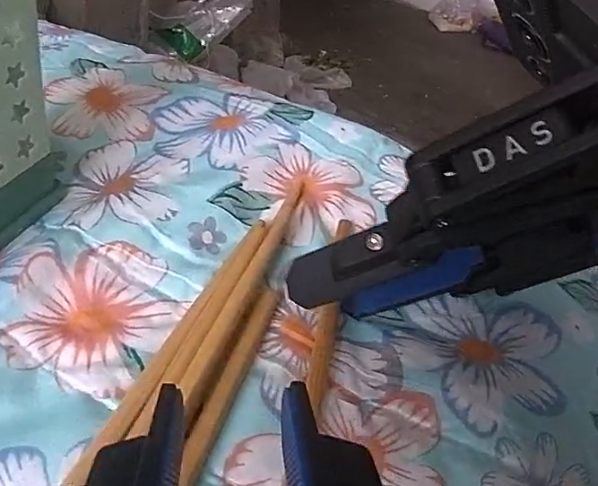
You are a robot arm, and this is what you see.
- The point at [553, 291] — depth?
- 0.236 metres
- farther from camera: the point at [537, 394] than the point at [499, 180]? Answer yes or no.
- yes
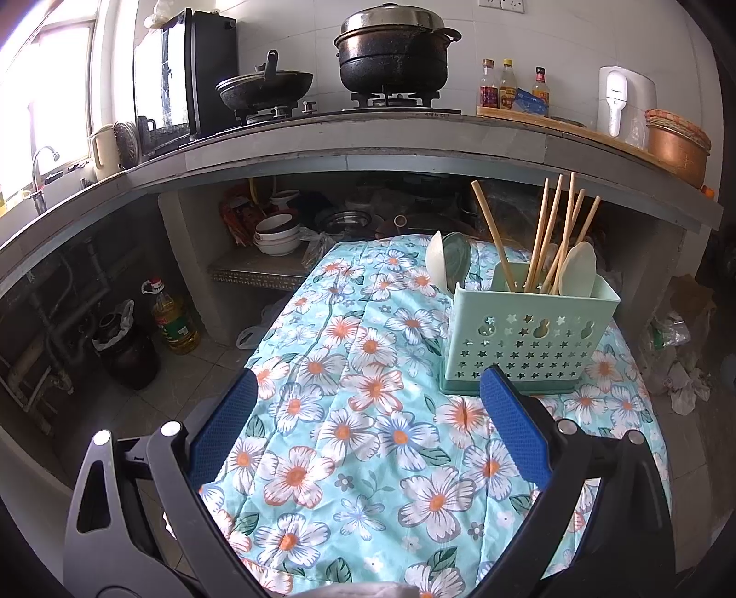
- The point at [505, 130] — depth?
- 0.380 metres
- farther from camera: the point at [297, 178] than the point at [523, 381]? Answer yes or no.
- yes
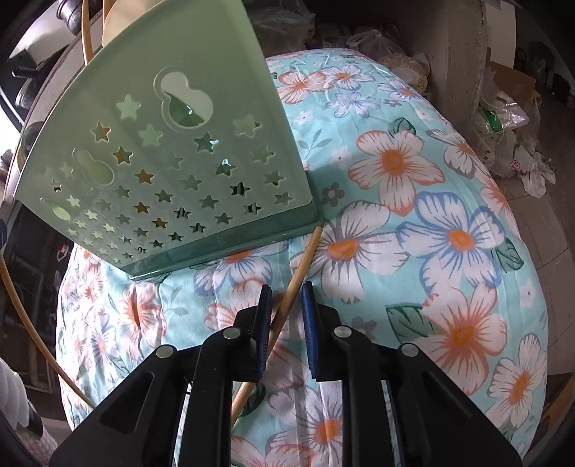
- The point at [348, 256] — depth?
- 0.121 metres
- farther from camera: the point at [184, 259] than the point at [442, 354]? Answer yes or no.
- yes
